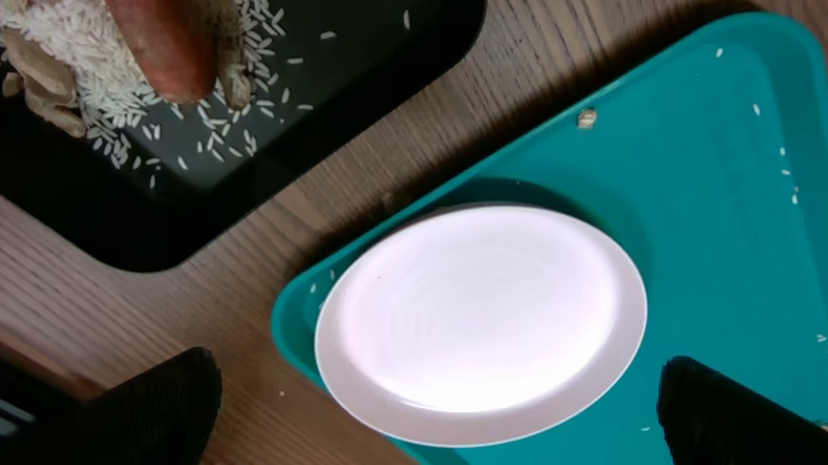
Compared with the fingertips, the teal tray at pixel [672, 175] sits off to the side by twelve centimetres right.
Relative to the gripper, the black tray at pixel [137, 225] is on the left.
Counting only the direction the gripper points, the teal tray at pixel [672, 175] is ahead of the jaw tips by fifteen centimetres.
